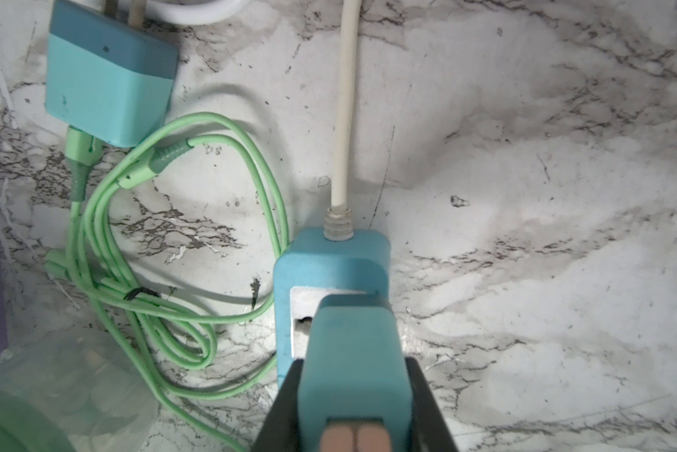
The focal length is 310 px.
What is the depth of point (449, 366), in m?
0.160
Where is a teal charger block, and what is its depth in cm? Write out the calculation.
Location: (111, 67)
Edge pixels: (81, 130), (124, 23)
Apparent size = sqrt((124 - 81)^2 + (130 - 23)^2) = 115 px
Physical size: about 4.6 cm
Distance = focal length * physical size / apparent size = 310 * 4.6 / 115 = 12.4 cm
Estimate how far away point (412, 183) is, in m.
0.143
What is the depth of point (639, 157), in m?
0.129
